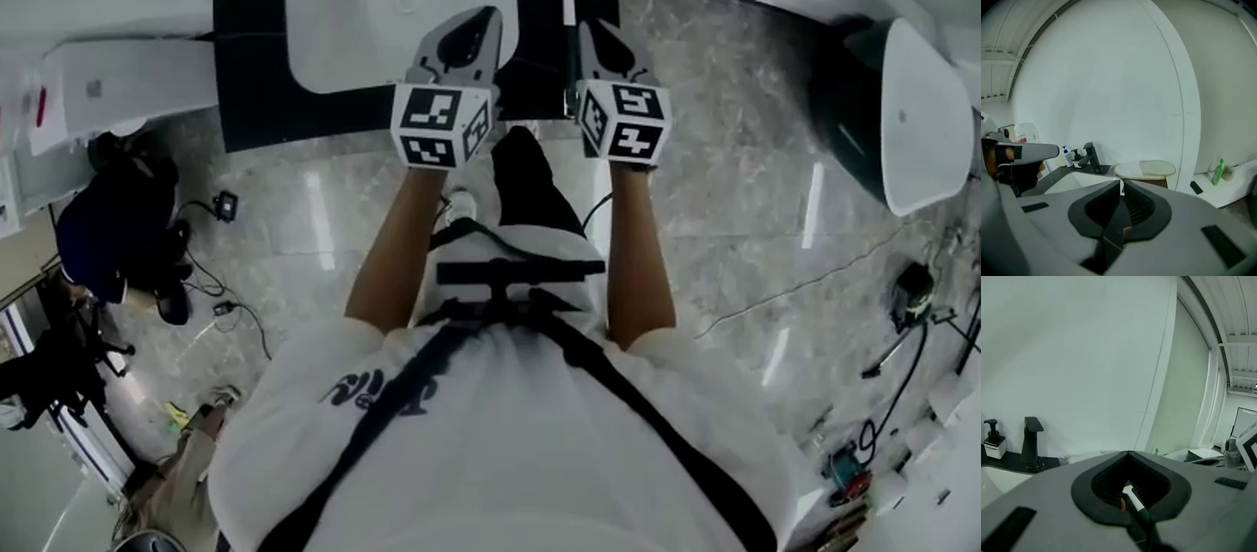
1. distance from camera to the spot at pixel [1176, 325]?
[a] 25.5 inches
[b] 11.8 inches
a
2. What's the depth of the spot at pixel [1192, 391] in this frame?
[a] 81.2 inches
[b] 41.8 inches
[c] 157.8 inches
b
3. Not the pixel distance, the real one: how far is the spot at pixel [1124, 455] from the spot at pixel [1124, 391]?
[a] 14.8 inches
[b] 27.6 inches
a
4. If I'm looking through this camera, how far away is the spot at pixel [1124, 391]?
[a] 8.6 inches
[b] 4.2 inches
[c] 17.6 inches
c
